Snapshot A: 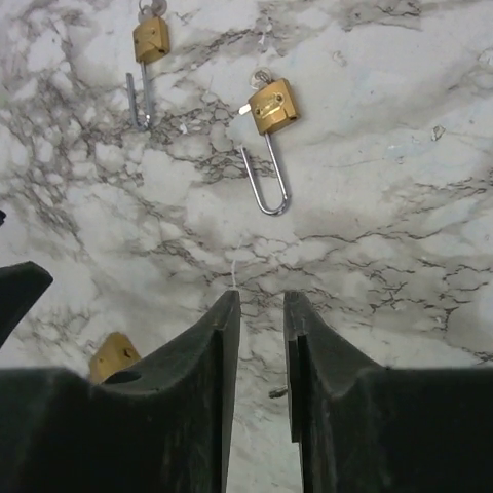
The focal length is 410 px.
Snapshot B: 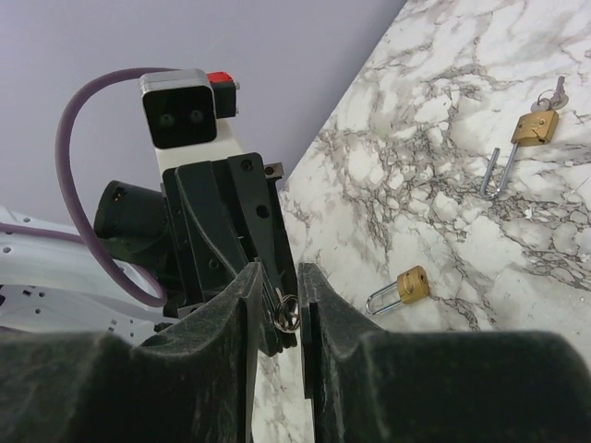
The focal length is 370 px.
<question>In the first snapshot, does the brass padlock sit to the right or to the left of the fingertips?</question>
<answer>left</answer>
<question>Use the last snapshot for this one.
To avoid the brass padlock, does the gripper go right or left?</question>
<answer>left</answer>
